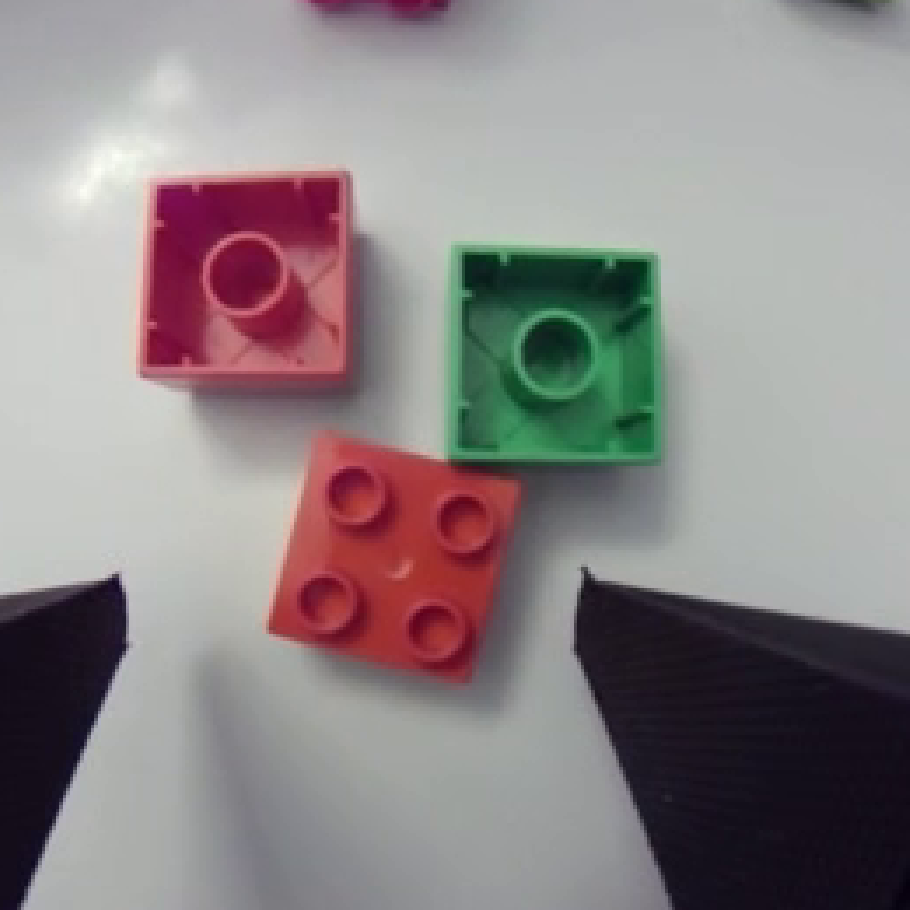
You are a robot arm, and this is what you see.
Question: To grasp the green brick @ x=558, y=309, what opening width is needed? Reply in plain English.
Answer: Approximately 32mm.

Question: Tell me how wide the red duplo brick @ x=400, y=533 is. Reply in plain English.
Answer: Roughly 31mm.

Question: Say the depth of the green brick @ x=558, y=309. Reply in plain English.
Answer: Looks like 123mm.

